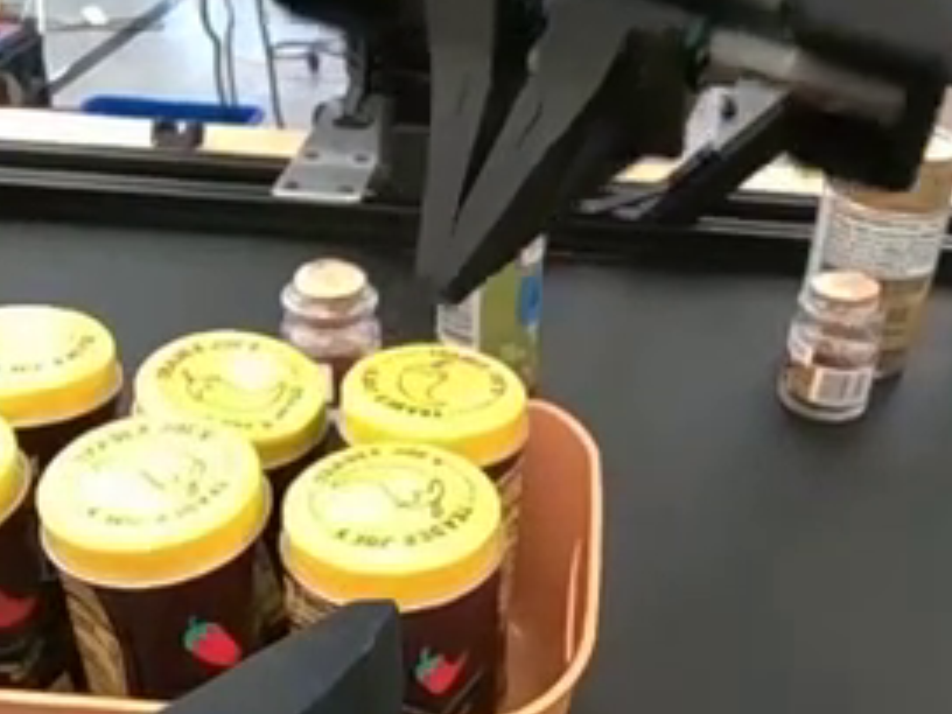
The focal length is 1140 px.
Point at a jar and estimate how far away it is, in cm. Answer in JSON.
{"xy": [155, 498], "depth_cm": 24.8}
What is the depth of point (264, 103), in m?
3.22
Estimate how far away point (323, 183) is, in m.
0.65
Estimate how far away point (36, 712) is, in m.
0.24
